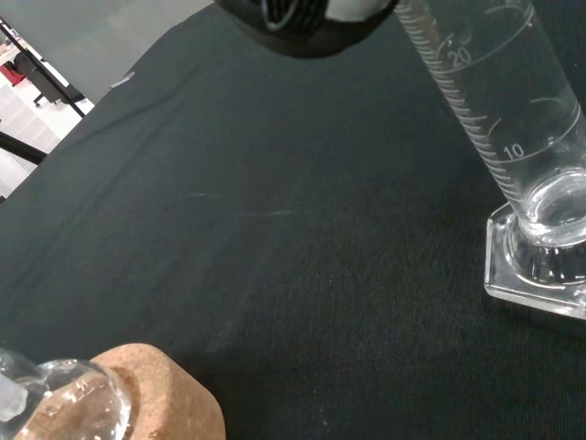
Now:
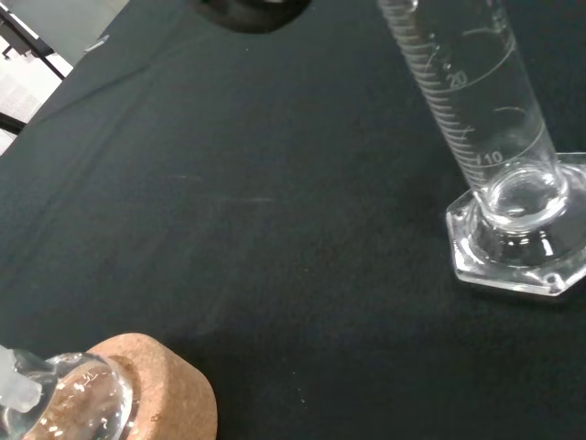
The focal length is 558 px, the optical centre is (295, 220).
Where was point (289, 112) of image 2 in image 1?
[314, 127]
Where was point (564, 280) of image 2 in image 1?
out of view
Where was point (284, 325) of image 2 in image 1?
[304, 340]
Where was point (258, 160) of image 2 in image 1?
[280, 175]
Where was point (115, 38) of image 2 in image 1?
[141, 73]
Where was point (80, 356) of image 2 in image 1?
[74, 362]
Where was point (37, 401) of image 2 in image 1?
[20, 410]
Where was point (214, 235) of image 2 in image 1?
[231, 249]
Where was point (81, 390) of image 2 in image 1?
[73, 400]
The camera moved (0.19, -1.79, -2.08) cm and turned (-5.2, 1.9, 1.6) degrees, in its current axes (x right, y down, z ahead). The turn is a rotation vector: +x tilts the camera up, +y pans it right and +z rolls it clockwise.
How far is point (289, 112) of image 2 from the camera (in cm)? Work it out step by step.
Match in image 1: (314, 127)
Lens distortion: small
Corrected for the turn = (314, 127) rotated by (5.2, -1.9, -1.6) degrees = (292, 74)
Disparity in y = 74 - 112 = -38 px
Pixels from centre = 74 - 220 = -146 px
Depth = (focal length × move down - pixels from centre × move ahead) / disparity = (558 × (-1.79) - (-146) × (-2.08)) / (-38) = (-998.82 - 303.68) / (-38) = -1302.5 / (-38) = 34.3 cm
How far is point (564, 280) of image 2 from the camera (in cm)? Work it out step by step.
Match in image 1: out of view, so can't triangulate
Depth ≈ 16.8 cm
